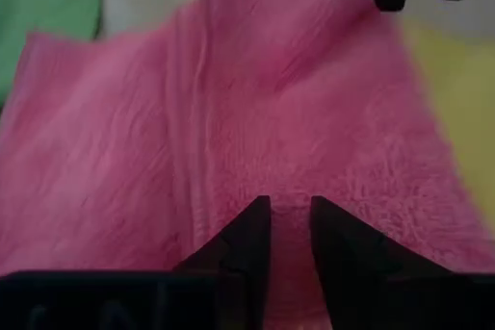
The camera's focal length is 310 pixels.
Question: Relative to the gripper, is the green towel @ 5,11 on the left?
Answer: yes

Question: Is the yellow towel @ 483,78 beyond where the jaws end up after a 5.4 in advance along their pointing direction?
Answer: no

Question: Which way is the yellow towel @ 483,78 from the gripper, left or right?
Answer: right

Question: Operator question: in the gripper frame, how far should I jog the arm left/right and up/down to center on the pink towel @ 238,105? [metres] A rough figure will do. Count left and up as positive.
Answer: 0.02, 0.03

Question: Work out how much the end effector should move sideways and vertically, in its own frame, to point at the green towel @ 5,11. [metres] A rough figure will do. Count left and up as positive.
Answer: 0.18, 0.08

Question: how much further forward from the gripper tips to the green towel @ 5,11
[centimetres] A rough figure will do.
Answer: 12

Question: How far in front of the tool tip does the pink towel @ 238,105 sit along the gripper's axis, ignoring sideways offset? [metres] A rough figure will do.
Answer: 0.04

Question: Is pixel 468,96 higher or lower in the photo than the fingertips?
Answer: higher

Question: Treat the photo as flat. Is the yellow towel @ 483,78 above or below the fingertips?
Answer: above

